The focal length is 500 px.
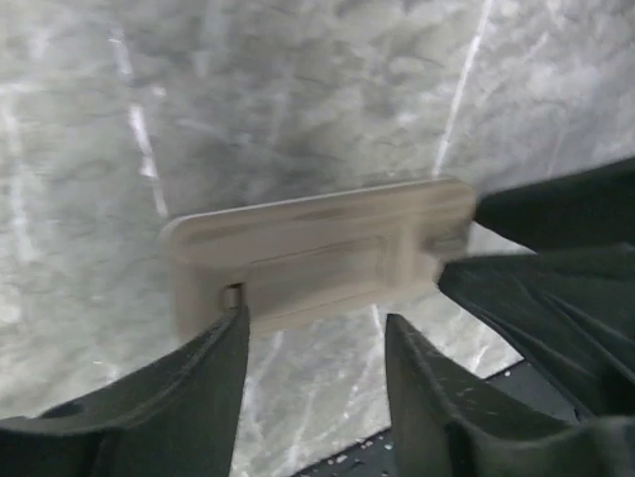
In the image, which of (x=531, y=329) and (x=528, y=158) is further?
(x=528, y=158)

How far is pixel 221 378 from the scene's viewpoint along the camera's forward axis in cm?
11.2

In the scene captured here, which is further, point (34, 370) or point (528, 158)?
point (528, 158)

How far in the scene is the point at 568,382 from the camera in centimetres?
16.4

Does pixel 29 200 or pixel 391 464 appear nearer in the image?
pixel 29 200

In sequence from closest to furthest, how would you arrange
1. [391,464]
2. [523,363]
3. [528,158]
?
1. [528,158]
2. [391,464]
3. [523,363]

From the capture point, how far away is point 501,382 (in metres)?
0.307

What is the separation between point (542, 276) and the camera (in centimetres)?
15.6

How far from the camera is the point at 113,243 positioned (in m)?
0.166

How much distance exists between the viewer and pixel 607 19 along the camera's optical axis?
0.231 metres

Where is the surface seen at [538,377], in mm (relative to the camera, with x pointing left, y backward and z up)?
(-149, -323, -94)

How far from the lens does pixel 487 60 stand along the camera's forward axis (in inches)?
8.18

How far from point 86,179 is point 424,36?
0.429 ft

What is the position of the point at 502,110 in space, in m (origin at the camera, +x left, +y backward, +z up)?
(-0.084, -0.223, 0.058)

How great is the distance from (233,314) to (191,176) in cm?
5.6

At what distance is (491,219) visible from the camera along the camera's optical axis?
0.705 ft

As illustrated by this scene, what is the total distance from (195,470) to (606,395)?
0.452 ft

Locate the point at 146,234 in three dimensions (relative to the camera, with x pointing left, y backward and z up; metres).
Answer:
(0.058, -0.170, 0.001)

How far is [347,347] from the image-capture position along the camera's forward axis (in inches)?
9.18

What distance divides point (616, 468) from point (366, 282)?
0.539 feet

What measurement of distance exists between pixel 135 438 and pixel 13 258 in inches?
4.51

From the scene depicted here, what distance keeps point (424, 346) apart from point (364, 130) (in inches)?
4.20

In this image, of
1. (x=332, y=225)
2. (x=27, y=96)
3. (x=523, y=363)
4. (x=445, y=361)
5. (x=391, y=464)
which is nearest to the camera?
(x=445, y=361)
